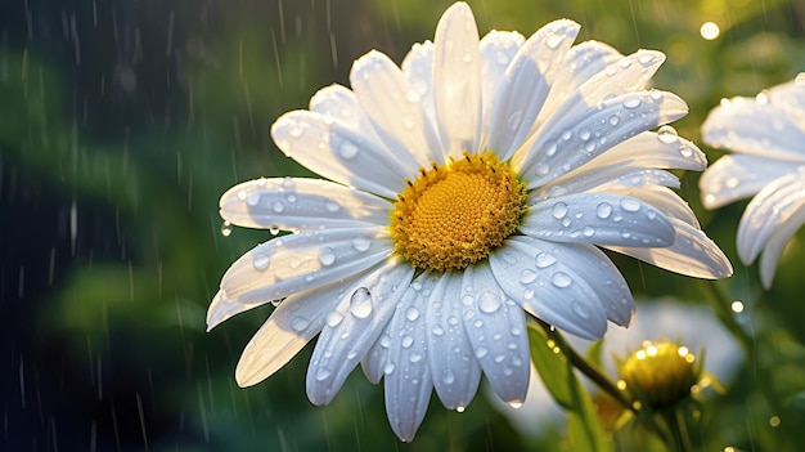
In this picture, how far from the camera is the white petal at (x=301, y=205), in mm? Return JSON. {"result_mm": 232}
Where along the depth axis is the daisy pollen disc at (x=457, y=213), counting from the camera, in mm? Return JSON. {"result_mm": 236}
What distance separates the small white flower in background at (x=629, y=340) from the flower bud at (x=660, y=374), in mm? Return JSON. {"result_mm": 32}
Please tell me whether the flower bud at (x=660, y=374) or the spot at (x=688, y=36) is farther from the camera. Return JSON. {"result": "spot at (x=688, y=36)"}
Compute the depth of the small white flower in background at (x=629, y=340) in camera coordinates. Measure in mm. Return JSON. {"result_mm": 261}
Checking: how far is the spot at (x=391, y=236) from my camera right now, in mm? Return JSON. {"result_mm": 240}
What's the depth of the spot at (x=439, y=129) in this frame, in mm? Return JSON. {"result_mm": 244}
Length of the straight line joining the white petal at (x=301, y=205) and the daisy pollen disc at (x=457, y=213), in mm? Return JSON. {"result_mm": 23}
